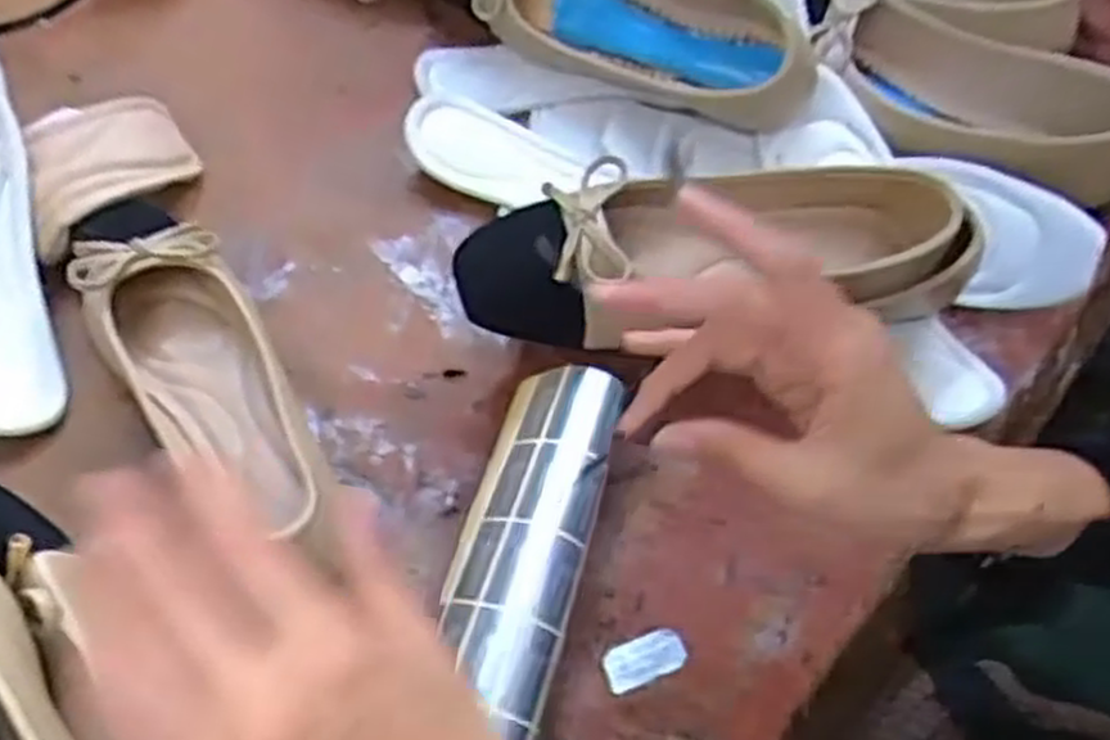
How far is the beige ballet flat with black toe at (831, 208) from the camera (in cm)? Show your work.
Edge pixels: (455, 283), (979, 224)
Real size ≈ 25.3 cm
Size in pixels = √((979 − 455)² + (283 − 224)²) = 527 px
Focal length ≈ 1000 px
Depth = focal length × real size / size in pixels = 1000 × 25.3 / 527 = 48.0 cm
